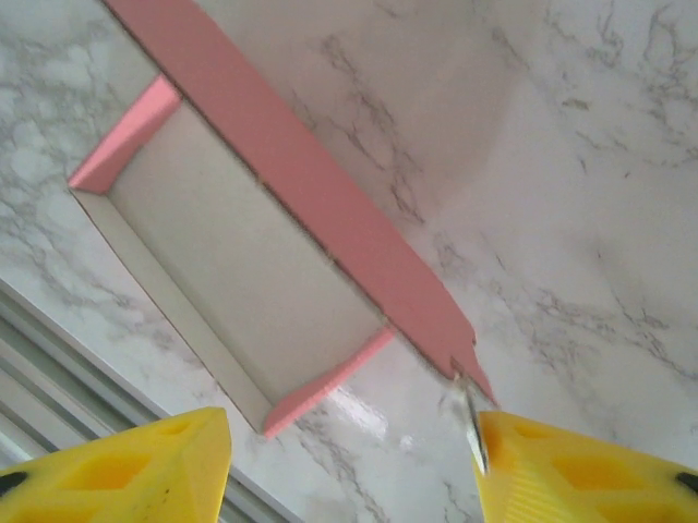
With 10 centimeters more along my pointing direction, would I still be short of the pink strip at [158, 102]? (Y/N)
Y

how far to strafe and how far to raise or lower to aim at the pink strip at [158, 102]
12.1 centimeters to the left, 5.3 centimeters up

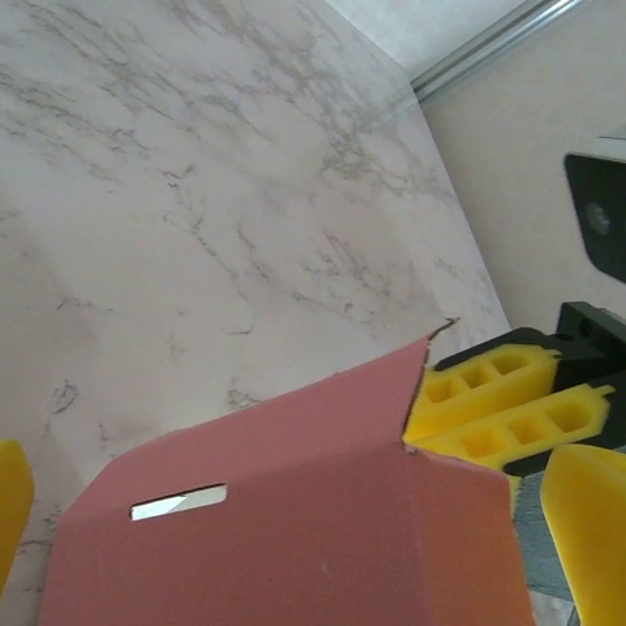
how far to strafe and how far to raise or lower to aim at the paper box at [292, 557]
0.1 centimeters to the right, 1.6 centimeters down

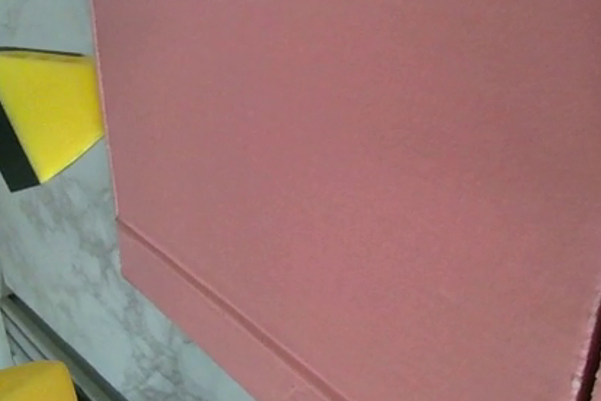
how far to strafe and how far to raise or lower to aim at the pink box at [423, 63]
1.2 centimeters to the right, 4.6 centimeters up

